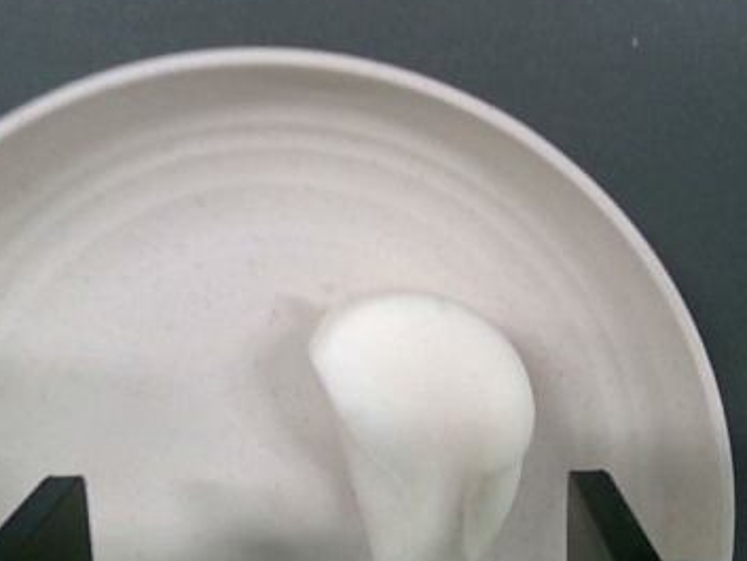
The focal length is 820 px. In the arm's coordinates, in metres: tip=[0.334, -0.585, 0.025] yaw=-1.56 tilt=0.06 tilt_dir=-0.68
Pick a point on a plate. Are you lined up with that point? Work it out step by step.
Plate: pixel (81, 333)
Spot straight below the gripper: (334, 476)
Error right in the picture ≈ -0.056 m
Error up in the picture ≈ 0.036 m
Picture right, in the arm's axes = (cos(yaw), sin(yaw)) = (cos(-1.56), sin(-1.56)) = (0.011, -1.000)
Picture up, in the arm's axes = (-sin(yaw), cos(yaw)) = (1.000, 0.011)
Move = error right × picture right + error up × picture up = -0.056 × (0.011, -1.000) + 0.036 × (1.000, 0.011) = (0.035, 0.056) m
Target = tip + move = (0.334, -0.585) + (0.035, 0.056) = (0.369, -0.529) m
Length of the move = √(0.035² + 0.056²) = 0.066 m
Lined up (within 0.02 m)? 0.066 ≥ 0.02, so no
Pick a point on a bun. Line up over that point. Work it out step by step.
Bun: pixel (422, 447)
Spot straight below the gripper: (334, 476)
Error right in the picture ≈ 0.020 m
Error up in the picture ≈ 0.010 m
Picture right, in the arm's axes = (cos(yaw), sin(yaw)) = (cos(-1.56), sin(-1.56)) = (0.011, -1.000)
Picture up, in the arm's axes = (-sin(yaw), cos(yaw)) = (1.000, 0.011)
Move = error right × picture right + error up × picture up = 0.020 × (0.011, -1.000) + 0.010 × (1.000, 0.011) = (0.010, -0.020) m
Target = tip + move = (0.334, -0.585) + (0.010, -0.020) = (0.344, -0.605) m
Length of the move = √(0.010² + (-0.020)²) = 0.022 m
Lined up already (within 0.02 m)? 0.022 ≥ 0.02, so no
